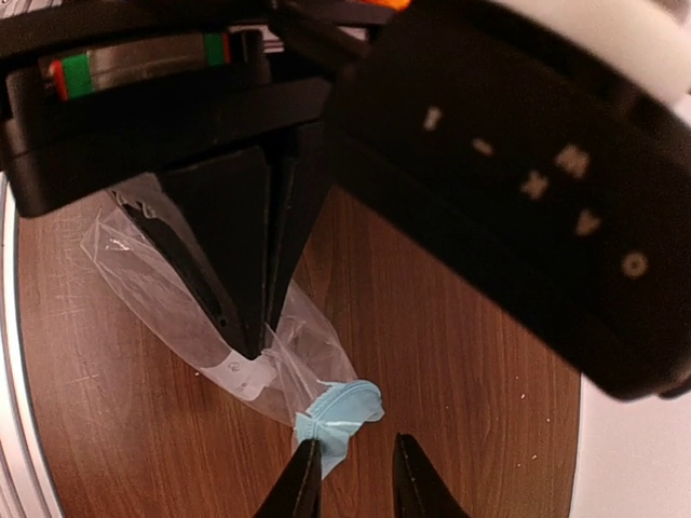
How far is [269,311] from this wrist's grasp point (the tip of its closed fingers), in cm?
4.7

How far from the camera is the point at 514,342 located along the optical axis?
1.406 ft

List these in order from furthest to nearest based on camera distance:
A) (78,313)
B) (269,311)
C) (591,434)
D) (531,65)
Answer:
(591,434) → (78,313) → (269,311) → (531,65)

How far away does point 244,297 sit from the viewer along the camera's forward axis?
0.291 feet

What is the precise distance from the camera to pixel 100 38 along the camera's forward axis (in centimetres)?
3.6

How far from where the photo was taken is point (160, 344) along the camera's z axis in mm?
263

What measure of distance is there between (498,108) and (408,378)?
1.185ft

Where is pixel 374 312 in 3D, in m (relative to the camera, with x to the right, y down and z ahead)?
(0.022, 0.054, 0.348)

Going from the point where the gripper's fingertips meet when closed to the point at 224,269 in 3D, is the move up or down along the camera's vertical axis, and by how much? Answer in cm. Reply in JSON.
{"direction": "up", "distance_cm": 5.2}

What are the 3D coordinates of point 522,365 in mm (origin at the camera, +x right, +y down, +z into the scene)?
(225, 143, 432)

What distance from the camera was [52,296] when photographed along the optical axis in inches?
8.94

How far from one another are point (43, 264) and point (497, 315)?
1.560ft

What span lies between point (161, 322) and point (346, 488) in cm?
23.6

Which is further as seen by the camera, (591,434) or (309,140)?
(591,434)

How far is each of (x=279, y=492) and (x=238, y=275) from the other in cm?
4.9

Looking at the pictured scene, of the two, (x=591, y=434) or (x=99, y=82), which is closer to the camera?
(x=99, y=82)

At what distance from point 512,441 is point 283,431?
31.4 cm

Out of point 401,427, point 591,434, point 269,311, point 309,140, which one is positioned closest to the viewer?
point 309,140

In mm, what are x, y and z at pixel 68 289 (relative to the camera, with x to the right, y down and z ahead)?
(-228, 27, 234)

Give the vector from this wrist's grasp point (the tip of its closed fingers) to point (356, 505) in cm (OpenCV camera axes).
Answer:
(0.5, 20.1, 22.4)

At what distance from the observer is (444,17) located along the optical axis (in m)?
0.03

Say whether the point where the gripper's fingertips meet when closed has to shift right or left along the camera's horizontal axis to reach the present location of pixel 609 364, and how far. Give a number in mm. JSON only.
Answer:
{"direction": "right", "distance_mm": 21}

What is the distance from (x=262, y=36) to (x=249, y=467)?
326 millimetres

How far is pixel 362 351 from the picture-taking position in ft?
1.11

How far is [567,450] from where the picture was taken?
0.47m

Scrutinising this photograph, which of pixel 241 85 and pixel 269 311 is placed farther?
pixel 269 311

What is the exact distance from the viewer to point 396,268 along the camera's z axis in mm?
364
